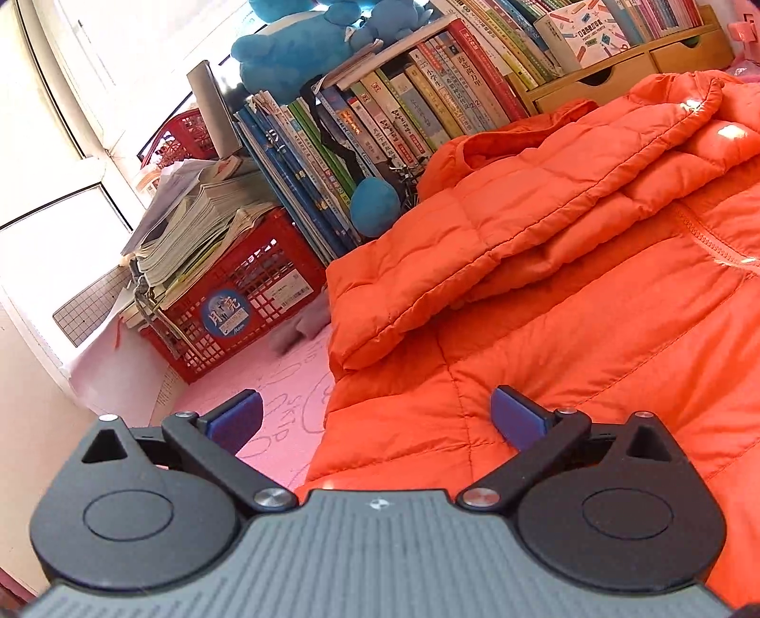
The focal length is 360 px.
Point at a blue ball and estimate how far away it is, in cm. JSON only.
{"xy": [375, 205], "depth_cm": 43.8}
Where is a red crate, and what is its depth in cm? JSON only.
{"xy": [270, 273], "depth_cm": 50.0}
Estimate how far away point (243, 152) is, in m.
0.45
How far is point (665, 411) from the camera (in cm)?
8.4
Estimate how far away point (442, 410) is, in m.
0.15
